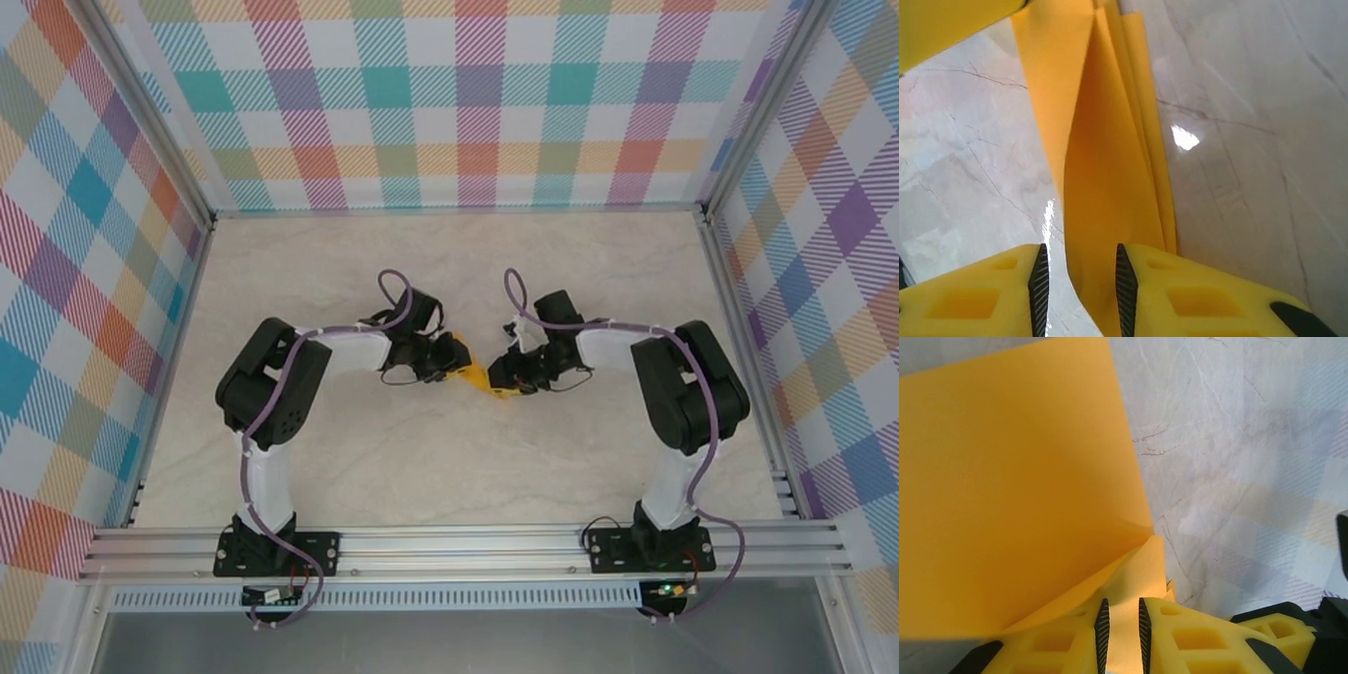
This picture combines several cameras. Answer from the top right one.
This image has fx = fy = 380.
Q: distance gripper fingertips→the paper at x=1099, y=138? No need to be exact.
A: roughly 3 centimeters
